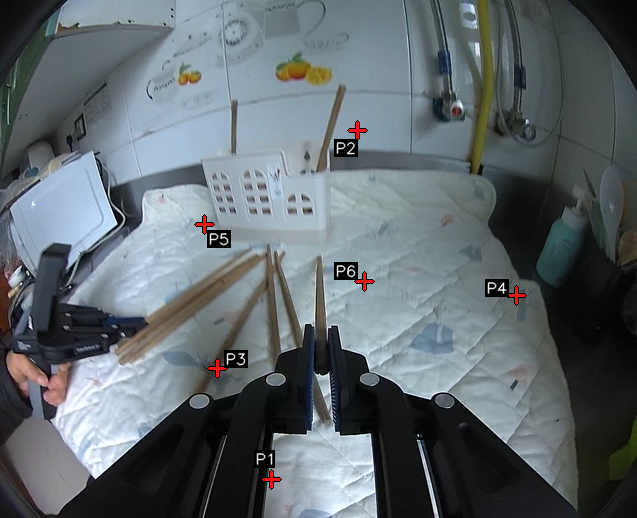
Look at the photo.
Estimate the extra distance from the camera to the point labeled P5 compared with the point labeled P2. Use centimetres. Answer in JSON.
{"answer_cm": 7.7}
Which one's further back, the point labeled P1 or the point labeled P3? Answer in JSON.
{"answer": "point labeled P3"}
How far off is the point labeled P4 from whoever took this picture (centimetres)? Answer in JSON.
{"answer_cm": 22.6}
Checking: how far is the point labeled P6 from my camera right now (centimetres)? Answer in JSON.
{"answer_cm": 29.0}
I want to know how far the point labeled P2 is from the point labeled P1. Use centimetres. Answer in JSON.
{"answer_cm": 47.3}
